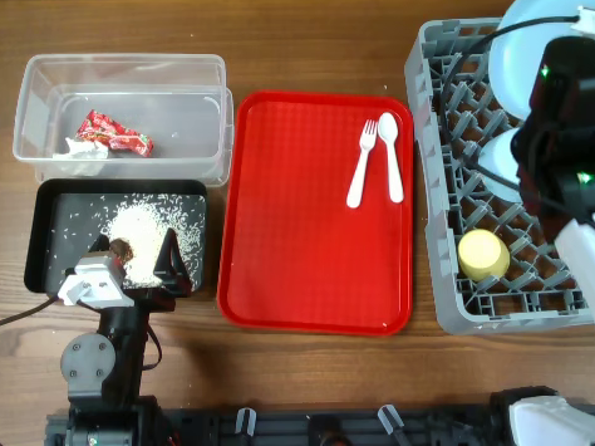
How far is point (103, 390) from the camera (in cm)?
58.0
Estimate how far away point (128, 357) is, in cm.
63.6
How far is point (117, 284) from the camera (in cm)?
69.5
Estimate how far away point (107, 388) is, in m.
0.59
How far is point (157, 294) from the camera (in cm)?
68.6
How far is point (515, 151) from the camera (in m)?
0.57
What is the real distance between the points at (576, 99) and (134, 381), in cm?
54.3
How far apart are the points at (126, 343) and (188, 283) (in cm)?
10.8
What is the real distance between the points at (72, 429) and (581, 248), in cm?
55.5
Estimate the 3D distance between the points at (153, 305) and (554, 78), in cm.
50.8
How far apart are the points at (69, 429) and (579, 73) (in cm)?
62.6
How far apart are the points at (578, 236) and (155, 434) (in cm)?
52.7
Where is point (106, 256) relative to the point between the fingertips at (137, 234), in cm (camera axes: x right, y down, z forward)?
-4.5, 3.0, 1.1
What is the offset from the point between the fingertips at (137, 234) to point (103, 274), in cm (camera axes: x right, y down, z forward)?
-4.6, 5.3, 0.4
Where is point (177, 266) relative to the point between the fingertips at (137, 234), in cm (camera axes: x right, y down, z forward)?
5.7, 4.1, -1.7
